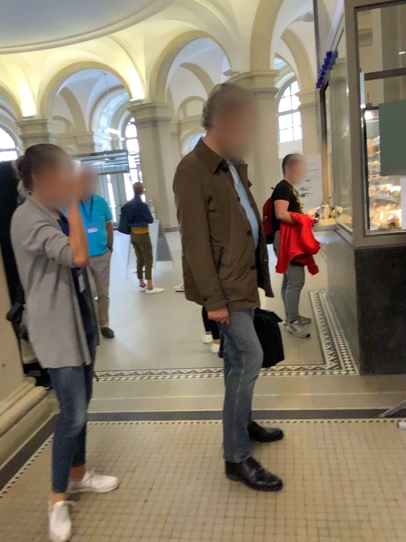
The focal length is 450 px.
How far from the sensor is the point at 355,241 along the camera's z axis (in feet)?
10.2

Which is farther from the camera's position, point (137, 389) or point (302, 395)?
point (137, 389)

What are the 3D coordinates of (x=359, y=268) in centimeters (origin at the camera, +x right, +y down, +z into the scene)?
(110, 0, 316)

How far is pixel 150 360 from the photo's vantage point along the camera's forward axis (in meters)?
4.02

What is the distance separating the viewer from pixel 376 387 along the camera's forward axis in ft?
10.1

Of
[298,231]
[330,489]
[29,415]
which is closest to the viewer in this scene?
[330,489]

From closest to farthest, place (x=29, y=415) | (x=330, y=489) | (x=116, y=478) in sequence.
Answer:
(x=330, y=489), (x=116, y=478), (x=29, y=415)

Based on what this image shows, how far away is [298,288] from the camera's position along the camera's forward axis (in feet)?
14.1

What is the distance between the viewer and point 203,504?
2.12 meters

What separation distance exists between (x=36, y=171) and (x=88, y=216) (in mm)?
307

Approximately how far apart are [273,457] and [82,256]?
148cm

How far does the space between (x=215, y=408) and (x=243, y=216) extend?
1.42 metres

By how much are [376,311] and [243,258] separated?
144cm

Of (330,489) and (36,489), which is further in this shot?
(36,489)

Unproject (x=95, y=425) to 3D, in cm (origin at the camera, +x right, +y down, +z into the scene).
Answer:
(-71, 102, 293)

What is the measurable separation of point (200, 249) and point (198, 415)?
1.28 m

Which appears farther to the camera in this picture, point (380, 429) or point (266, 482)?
point (380, 429)

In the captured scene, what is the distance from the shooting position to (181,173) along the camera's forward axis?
213cm

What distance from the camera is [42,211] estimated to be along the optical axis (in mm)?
1879

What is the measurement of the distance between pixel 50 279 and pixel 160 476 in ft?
3.93

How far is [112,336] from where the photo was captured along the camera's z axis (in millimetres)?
4504

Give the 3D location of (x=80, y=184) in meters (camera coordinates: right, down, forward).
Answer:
(-0.53, -0.36, 1.91)

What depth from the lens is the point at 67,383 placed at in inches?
78.2
